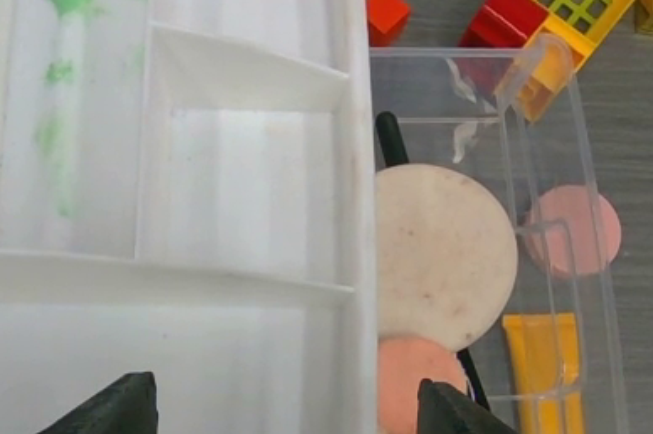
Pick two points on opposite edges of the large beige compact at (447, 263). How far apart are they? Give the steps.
Real span ≈ 8.2 cm
Opposite edges: (446, 168), (448, 348)
Span in pixels = √((448 - 446)² + (348 - 168)²) = 180 px
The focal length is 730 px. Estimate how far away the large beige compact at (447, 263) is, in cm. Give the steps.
Distance = focal length × real span / span in pixels = 730 × 8.2 / 180 = 33.3 cm
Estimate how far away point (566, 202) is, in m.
0.427
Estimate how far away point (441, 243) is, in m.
0.324
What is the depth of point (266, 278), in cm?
18.2
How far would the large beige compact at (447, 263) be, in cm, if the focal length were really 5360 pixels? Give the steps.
Distance = focal length × real span / span in pixels = 5360 × 8.2 / 180 = 244.2 cm
